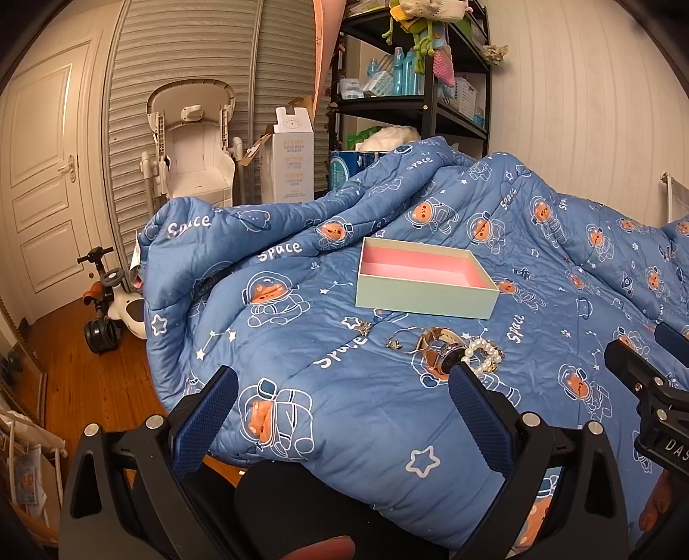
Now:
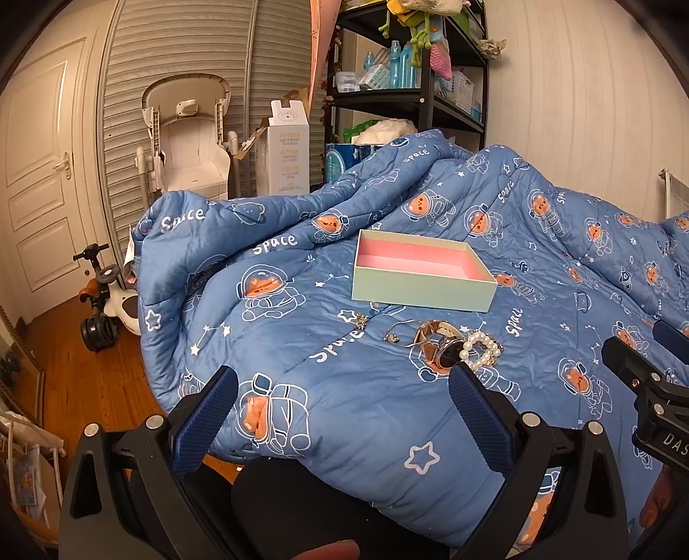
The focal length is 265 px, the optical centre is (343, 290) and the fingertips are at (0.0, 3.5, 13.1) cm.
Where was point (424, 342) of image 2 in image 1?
[426, 349]
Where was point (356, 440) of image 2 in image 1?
[358, 444]
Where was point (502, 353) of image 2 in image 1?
[503, 359]
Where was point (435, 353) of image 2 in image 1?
[437, 359]
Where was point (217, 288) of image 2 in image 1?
[222, 294]
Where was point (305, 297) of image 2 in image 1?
[310, 304]
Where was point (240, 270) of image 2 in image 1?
[246, 276]
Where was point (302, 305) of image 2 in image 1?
[307, 311]
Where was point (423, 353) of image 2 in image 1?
[425, 360]
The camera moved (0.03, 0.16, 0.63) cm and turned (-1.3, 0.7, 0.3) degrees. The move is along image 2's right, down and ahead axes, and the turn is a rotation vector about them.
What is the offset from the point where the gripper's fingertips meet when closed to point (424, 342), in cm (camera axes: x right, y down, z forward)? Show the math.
Same point in image 1: (426, 349)
Lens distortion: small
Without the rotation = (426, 349) rotated by (1.3, -0.7, -0.3) degrees = (422, 342)
Parallax in x = 422 - 424 = -2 px, too small to triangulate
Estimated depth ~ 26.7 cm
Right of the camera ~ 8.6 cm
Down from the camera ~ 5.6 cm
From the fingertips = (right, down, depth) - fingertips = (8.6, 5.6, 26.7) - (0.0, 3.5, 13.1) = (8.6, 2.1, 13.6) cm
Between the fingers? no
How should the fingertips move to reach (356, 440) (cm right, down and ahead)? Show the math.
Same point in image 1: (358, 444)
Lens distortion: too large to triangulate
Estimated depth ~ 17.9 cm
Right of the camera ~ 1.0 cm
Down from the camera ~ 11.5 cm
From the fingertips = (right, down, depth) - fingertips = (1.0, 11.5, 17.9) - (0.0, 3.5, 13.1) = (1.0, 8.0, 4.8) cm
Between the fingers? no
